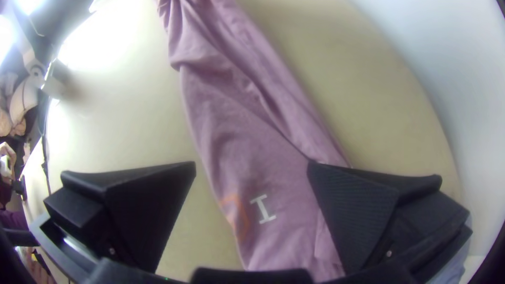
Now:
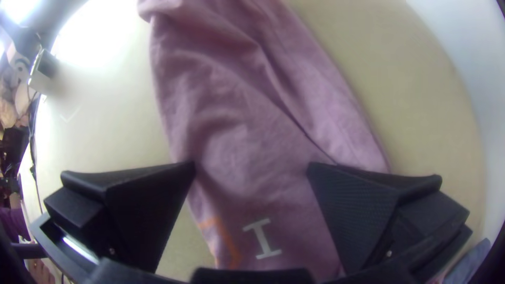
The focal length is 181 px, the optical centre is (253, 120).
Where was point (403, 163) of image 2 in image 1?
[343, 134]
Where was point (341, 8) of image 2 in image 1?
[297, 29]
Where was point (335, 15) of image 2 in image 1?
[292, 35]
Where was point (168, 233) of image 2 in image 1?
on the gripper
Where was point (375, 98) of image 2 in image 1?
[317, 91]
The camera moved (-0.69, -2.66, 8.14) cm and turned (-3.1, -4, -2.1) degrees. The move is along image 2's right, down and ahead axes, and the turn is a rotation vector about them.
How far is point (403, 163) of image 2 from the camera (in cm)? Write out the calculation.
Match in image 1: (343, 134)
Lens distortion: too large to triangulate
Depth by eye: about 11.1 cm
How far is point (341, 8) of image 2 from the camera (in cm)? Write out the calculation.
Match in image 1: (297, 29)
Lens distortion: too large to triangulate
Depth by eye: about 15.8 cm
